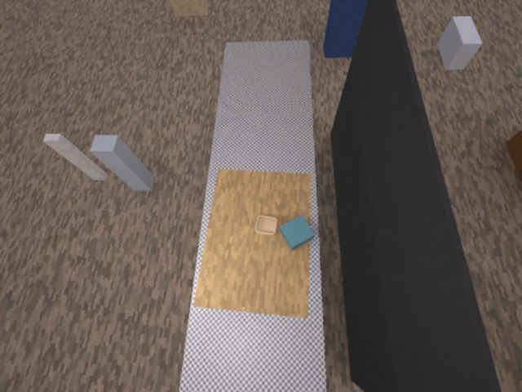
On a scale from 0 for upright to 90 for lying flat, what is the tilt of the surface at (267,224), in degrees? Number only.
90
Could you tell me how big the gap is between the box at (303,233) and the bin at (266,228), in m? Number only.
0.02
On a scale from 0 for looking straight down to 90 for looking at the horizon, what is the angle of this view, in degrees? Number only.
25
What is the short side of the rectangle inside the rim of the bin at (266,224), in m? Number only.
0.07
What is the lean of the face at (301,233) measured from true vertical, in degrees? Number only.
90
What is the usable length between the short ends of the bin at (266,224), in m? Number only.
0.08
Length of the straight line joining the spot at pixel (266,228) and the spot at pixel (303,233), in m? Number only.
0.17
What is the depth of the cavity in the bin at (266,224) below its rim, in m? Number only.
0.02
